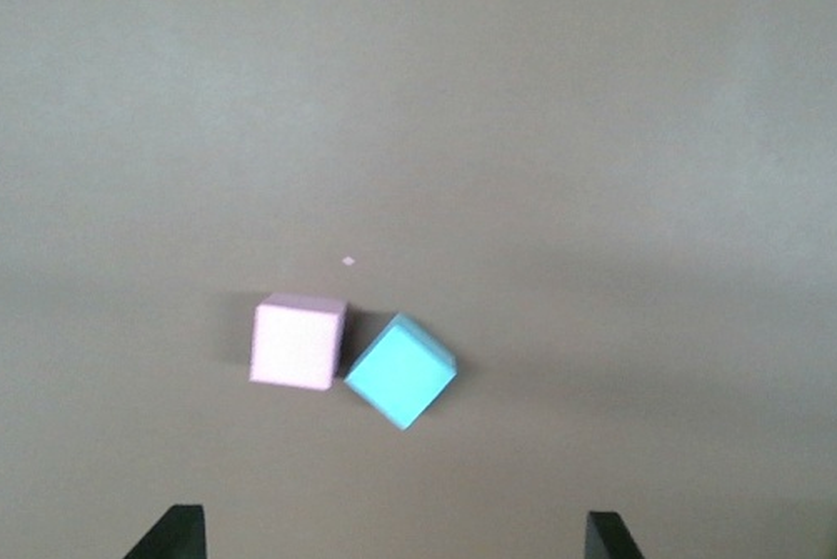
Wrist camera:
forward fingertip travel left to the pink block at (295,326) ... 32.8 centimeters
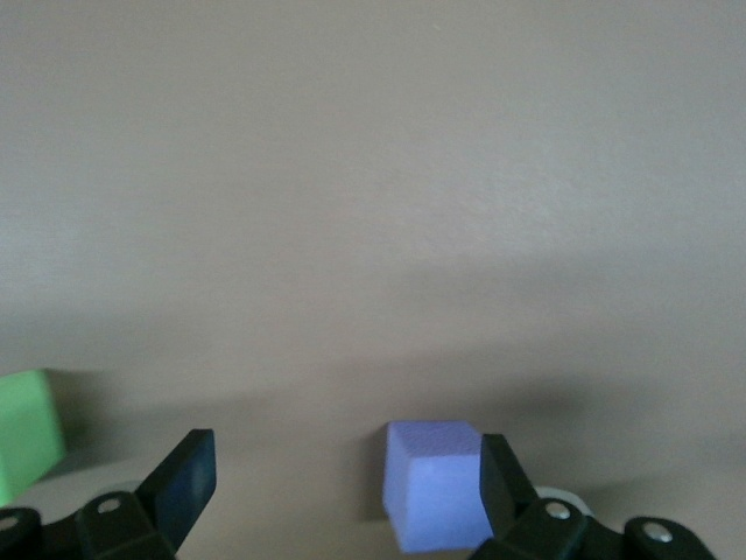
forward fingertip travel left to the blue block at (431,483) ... 10.4 centimeters
